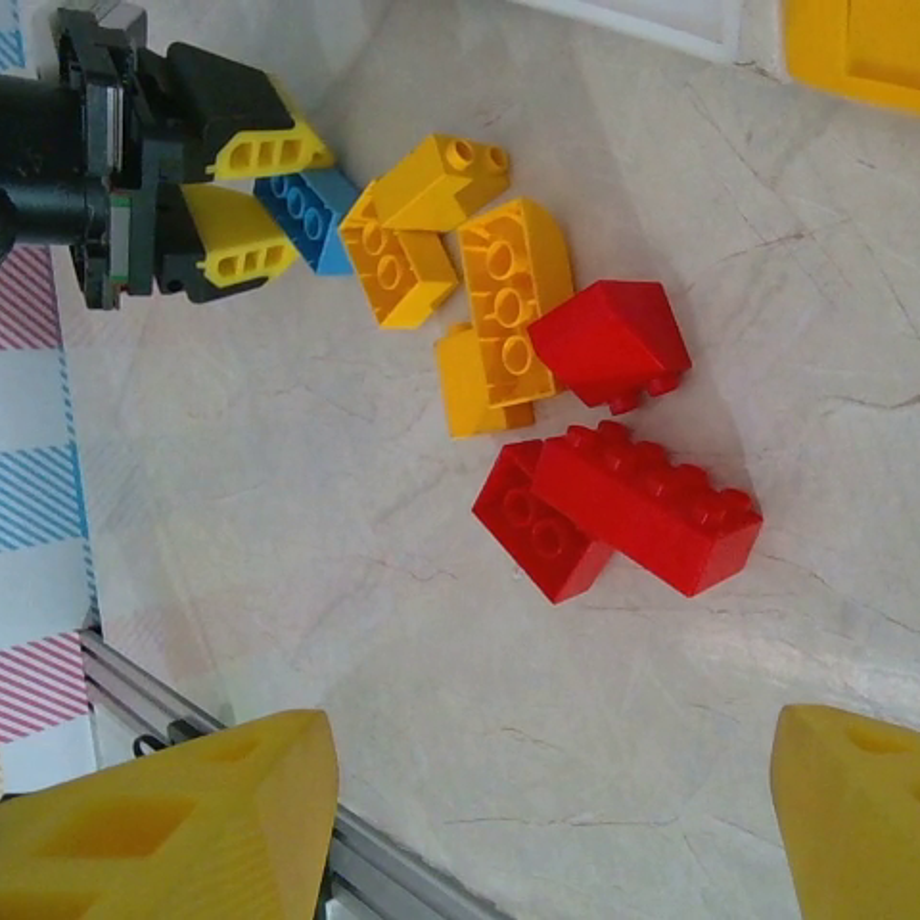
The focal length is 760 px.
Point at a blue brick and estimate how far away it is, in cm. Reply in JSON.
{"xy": [307, 202], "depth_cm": 31.3}
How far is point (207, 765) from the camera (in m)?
0.075
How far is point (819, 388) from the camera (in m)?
0.206
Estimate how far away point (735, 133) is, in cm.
21.2
